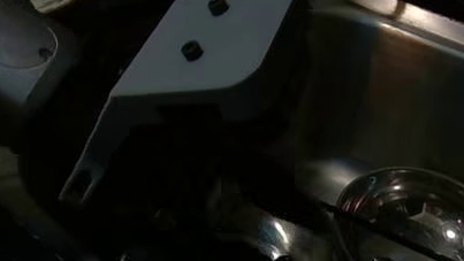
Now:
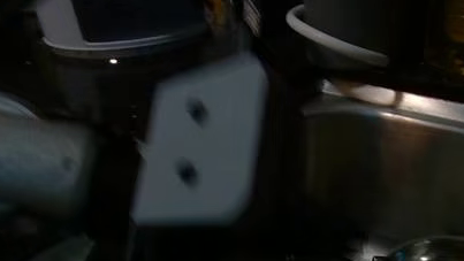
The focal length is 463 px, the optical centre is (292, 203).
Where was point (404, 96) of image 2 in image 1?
[407, 7]
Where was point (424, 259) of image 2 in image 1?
[396, 188]
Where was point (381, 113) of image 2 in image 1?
[379, 23]
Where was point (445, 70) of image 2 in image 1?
out of view
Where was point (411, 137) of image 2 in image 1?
[406, 54]
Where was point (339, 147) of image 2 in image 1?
[326, 54]
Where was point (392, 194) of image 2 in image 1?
[374, 115]
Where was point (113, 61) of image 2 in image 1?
out of view
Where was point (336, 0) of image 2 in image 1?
out of view
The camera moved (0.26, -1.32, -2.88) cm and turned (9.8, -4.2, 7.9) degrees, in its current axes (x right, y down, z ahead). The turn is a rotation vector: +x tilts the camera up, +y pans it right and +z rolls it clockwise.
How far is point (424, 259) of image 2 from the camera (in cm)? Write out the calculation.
Match in image 1: (396, 188)
Lens distortion: small
Corrected for the turn = (396, 188) rotated by (-9.8, 4.2, -7.9) degrees = (435, 251)
Parallax in x = 435 - 424 = 11 px
Pixels from centre = 435 - 292 = 143 px
Depth = (focal length * move right - pixels from centre * move ahead) / parallax = (463 * 0.26 - 143 * (-2.88)) / 11 = (120.38 - (-411.84)) / 11 = 532.22 / 11 = 48.4 cm
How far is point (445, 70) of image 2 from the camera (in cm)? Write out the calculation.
Match in image 1: out of view, so can't triangulate
Depth ≈ 50.8 cm
